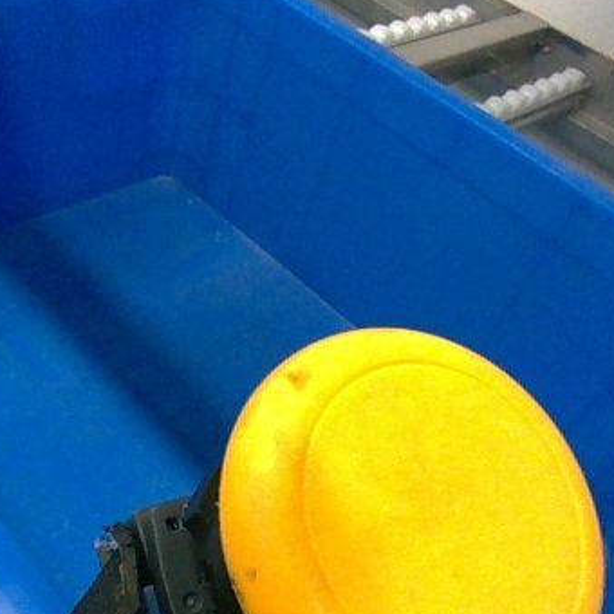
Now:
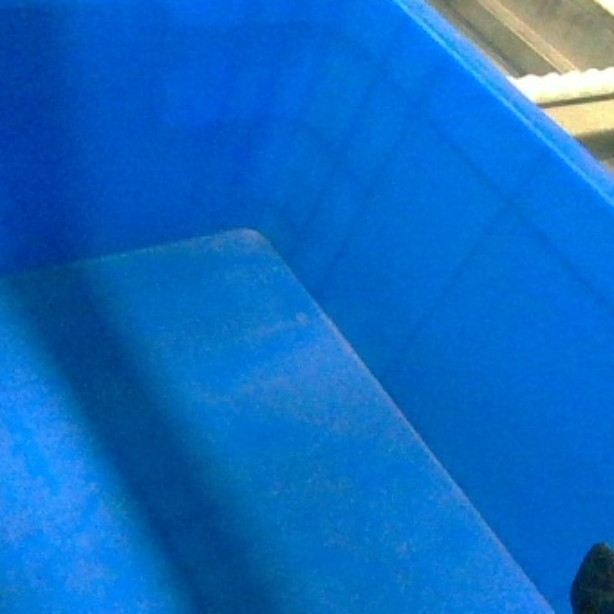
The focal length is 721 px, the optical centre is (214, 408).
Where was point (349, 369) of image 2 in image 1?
[263, 264]
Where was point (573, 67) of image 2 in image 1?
[414, 13]
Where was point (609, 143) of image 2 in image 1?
[453, 70]
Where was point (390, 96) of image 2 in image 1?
[249, 42]
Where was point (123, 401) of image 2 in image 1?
[92, 313]
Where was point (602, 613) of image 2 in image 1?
on the gripper
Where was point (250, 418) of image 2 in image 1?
[193, 310]
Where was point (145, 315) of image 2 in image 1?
[95, 250]
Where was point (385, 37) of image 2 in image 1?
out of view
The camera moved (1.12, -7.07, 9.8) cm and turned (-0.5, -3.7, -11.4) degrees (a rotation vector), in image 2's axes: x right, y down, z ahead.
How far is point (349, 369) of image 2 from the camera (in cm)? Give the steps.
Same point in image 1: (263, 264)
Lens distortion: small
Without the rotation = (263, 264) rotated by (0.5, 3.7, 11.4) degrees = (338, 274)
Parallax in y = 274 - 369 = -95 px
Pixels from centre = 274 - 408 = -134 px
Depth = (focal length * move down - pixels from centre * move ahead) / parallax = (721 * (-7.07) - (-134) * 9.8) / (-95) = (-5097.47 - (-1313.2)) / (-95) = -3784.27 / (-95) = 39.8 cm
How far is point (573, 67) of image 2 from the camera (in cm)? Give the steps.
Same point in image 1: (414, 13)
Lens distortion: small
Without the rotation = (414, 13) rotated by (0.5, 3.7, 11.4) degrees = (544, 49)
Parallax in x = 544 - 573 = -29 px
Pixels from centre = 544 - 214 = 330 px
Depth = (focal length * move right - pixels from centre * move ahead) / parallax = (721 * 1.12 - 330 * 9.8) / (-29) = (807.52 - 3234) / (-29) = -2426.48 / (-29) = 83.7 cm
